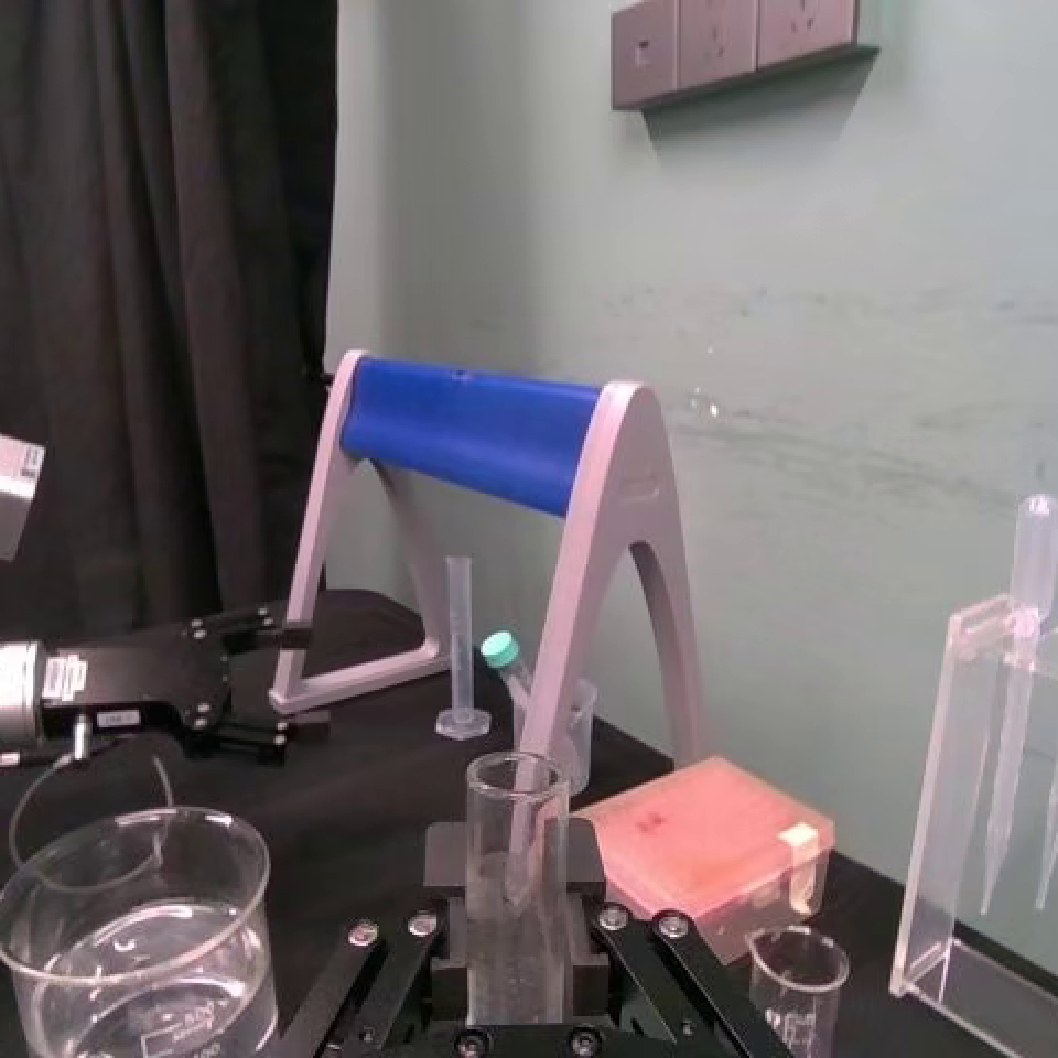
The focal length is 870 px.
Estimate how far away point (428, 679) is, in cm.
73.6
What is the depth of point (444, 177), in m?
1.169
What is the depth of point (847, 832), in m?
0.821
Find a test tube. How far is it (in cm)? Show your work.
Position in the image: (461, 721)
Edge pixels: (463, 556), (463, 739)
Span in the image = 739 − 556 = 183 px
Real span ≈ 13.8 cm
Depth = focal length × real span ÷ span in the image = 870 × 13.8 ÷ 183 = 65.6 cm
